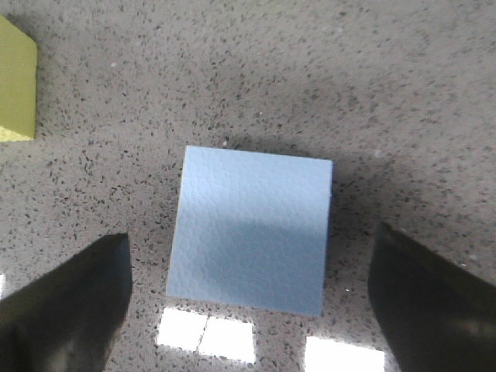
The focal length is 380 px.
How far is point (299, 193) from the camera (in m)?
0.151
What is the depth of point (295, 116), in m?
0.220
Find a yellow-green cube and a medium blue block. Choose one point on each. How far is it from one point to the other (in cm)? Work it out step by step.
Yellow-green cube: pixel (17, 86), depth ≈ 21.4 cm
Medium blue block: pixel (249, 228), depth ≈ 15.0 cm
Offset in the image plane ≈ 14.7 cm
Depth offset = 21.4 − 15.0 = 6.4 cm
Straight-line distance = √(offset in the image plane² + depth offset²) = √(14.7² + 6.4²) = 16.0 cm
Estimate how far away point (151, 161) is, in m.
0.221
